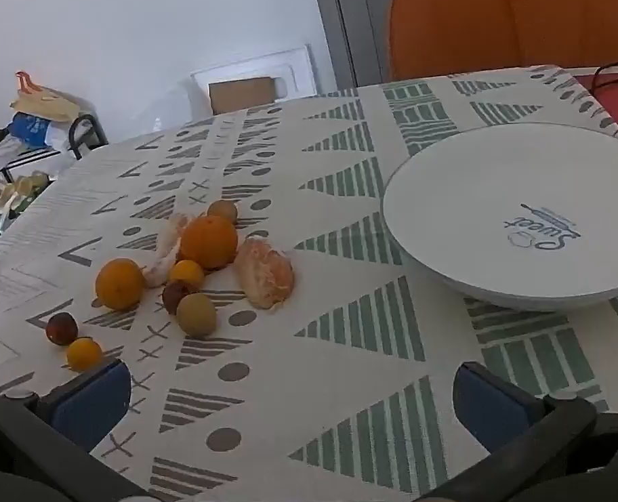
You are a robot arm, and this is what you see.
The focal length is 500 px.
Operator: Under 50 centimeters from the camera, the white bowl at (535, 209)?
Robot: yes
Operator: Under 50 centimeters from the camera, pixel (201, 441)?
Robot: yes
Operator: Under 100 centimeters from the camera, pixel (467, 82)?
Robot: yes
